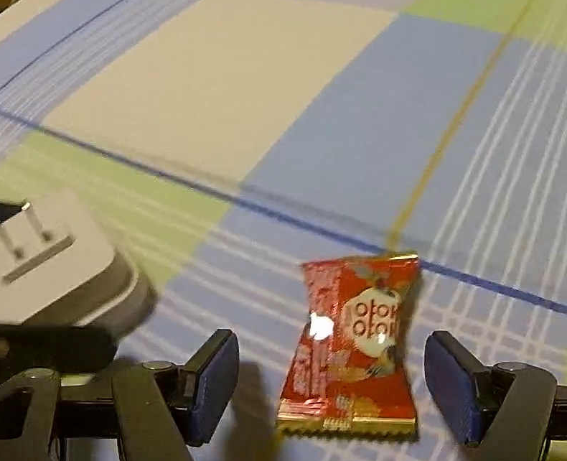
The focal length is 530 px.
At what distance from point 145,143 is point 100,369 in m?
0.13

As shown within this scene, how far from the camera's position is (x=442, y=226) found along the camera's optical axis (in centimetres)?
20.0

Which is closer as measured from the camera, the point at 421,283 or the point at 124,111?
the point at 421,283

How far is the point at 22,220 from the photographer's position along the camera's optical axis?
7.33 inches

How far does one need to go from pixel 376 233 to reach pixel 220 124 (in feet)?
0.34

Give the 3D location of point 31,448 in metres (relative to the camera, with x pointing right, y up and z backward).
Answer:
(-0.036, -0.030, -0.065)

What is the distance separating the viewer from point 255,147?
246 mm

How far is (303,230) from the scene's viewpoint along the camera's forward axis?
0.21 metres

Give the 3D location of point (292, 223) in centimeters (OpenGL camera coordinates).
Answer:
(0.4, 0.3, -21.2)

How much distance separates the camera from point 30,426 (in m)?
0.07

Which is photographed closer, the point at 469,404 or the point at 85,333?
the point at 469,404

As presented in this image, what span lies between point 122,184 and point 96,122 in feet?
0.19

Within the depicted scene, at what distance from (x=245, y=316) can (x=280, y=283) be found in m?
0.02

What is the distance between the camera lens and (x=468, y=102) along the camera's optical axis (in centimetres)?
24.6

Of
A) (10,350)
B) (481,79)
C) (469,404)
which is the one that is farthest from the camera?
(481,79)

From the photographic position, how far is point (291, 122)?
0.25 metres

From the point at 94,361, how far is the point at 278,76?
0.595 feet

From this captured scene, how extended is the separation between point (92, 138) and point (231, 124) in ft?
0.26

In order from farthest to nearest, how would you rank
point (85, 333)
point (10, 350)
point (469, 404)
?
point (85, 333)
point (10, 350)
point (469, 404)

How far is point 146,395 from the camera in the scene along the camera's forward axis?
0.09 meters

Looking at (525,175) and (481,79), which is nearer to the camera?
(525,175)

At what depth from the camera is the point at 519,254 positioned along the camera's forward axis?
0.18 m

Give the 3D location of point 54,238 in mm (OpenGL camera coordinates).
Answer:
(-81, -3, -178)
